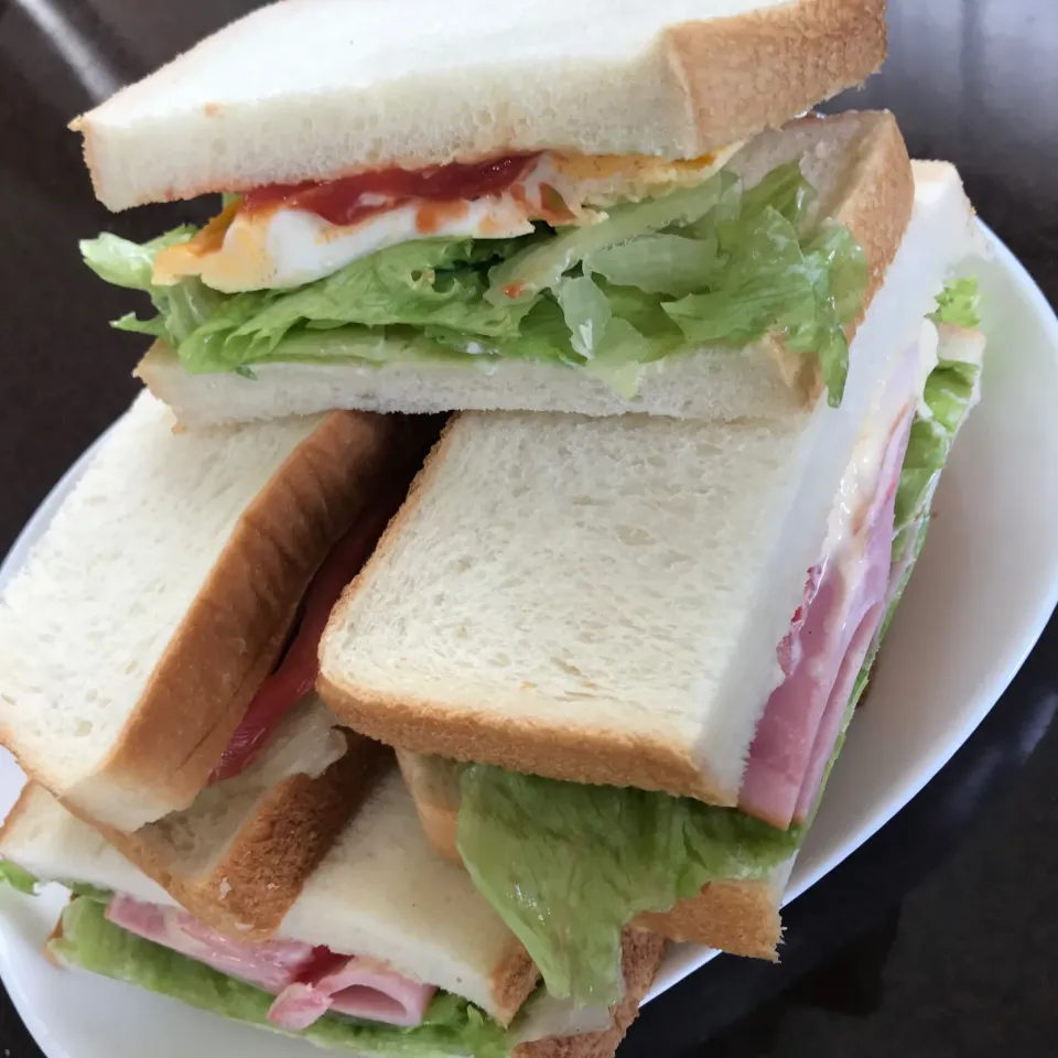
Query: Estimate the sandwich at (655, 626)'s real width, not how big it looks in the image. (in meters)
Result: Probably around 0.072 meters.
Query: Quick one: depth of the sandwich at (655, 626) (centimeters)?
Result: 22.3 centimeters from the camera.
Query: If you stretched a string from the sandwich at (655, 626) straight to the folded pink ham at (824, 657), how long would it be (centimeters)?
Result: They're about 2.6 centimeters apart.
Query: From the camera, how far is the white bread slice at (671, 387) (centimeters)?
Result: The white bread slice at (671, 387) sits about 23.3 centimeters away.
